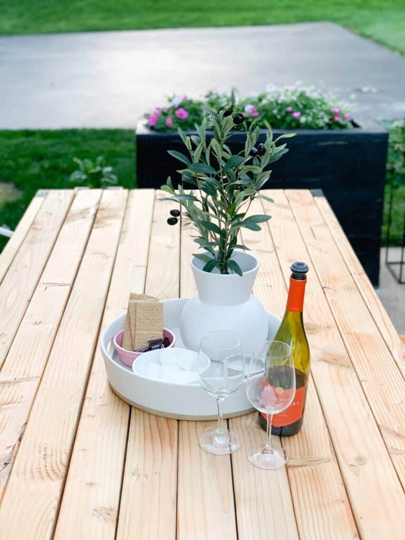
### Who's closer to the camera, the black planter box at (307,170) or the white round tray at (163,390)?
the white round tray

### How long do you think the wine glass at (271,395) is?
0.22 meters

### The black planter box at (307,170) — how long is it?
0.92 meters

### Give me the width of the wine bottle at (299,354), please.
0.07 meters

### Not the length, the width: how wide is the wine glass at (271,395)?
0.08 meters

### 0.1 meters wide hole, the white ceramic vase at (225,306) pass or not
no

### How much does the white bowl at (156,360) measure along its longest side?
0.15 meters

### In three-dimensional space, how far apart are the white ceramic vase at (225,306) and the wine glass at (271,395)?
0.27 meters

